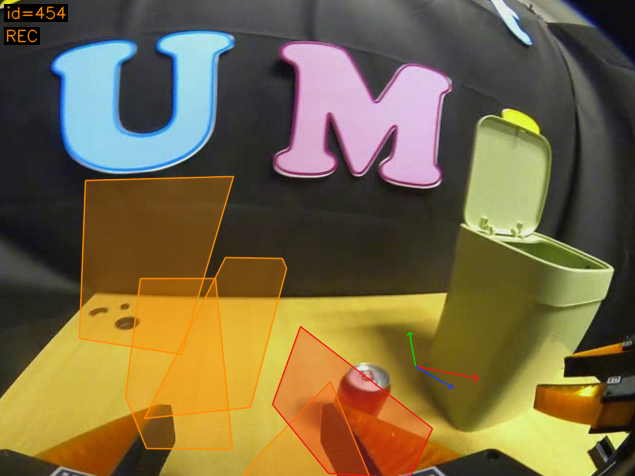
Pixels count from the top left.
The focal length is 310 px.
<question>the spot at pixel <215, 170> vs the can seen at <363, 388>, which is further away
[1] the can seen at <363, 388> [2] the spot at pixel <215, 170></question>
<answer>2</answer>
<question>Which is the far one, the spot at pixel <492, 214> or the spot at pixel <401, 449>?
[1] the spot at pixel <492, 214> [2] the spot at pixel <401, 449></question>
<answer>1</answer>
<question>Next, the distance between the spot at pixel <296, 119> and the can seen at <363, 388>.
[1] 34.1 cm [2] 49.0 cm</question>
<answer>2</answer>
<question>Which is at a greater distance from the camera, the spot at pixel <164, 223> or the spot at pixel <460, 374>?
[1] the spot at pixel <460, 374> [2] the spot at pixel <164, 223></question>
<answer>2</answer>
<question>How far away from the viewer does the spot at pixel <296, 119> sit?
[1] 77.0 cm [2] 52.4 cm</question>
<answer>2</answer>
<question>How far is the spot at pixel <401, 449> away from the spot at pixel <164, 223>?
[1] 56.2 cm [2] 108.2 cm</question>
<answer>1</answer>
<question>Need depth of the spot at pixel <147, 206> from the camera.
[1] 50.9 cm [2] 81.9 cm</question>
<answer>1</answer>
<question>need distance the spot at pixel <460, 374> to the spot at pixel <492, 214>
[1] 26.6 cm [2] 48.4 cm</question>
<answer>1</answer>
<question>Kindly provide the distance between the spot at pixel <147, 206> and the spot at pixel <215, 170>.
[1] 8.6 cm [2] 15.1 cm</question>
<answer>2</answer>
